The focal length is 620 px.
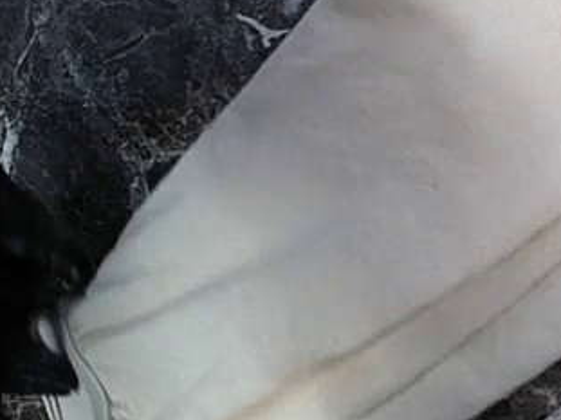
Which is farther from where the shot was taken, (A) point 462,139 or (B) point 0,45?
(B) point 0,45

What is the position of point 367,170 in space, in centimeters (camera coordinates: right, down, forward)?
(2.0, -0.9, 14.4)

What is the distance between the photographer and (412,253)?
13.8 cm

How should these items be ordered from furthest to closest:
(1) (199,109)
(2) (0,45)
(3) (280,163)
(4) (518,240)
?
1. (2) (0,45)
2. (1) (199,109)
3. (3) (280,163)
4. (4) (518,240)

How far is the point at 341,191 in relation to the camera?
0.478 feet

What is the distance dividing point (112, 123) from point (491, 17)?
0.118 meters

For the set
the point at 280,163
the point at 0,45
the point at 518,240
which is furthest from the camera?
the point at 0,45

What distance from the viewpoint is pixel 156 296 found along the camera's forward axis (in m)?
0.161

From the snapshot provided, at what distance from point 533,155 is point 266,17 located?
8.1 cm

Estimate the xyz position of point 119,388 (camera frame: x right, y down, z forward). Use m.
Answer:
(-0.044, 0.050, 0.162)

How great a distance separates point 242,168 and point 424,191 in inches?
1.83

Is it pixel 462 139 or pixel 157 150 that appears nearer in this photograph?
pixel 462 139

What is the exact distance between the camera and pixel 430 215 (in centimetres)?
13.7

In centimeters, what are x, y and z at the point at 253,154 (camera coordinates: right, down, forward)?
(-0.7, -1.4, 15.5)

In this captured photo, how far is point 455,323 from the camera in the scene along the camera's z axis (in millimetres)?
134

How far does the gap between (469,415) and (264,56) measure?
0.347ft

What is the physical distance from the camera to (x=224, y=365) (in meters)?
0.152

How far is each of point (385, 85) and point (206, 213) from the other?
5.5cm

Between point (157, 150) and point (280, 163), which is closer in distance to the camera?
point (280, 163)

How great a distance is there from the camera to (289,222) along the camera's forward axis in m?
0.150

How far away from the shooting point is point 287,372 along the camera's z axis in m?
0.147

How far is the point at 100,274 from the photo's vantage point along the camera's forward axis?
0.552 feet

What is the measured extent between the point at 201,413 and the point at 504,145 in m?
0.100
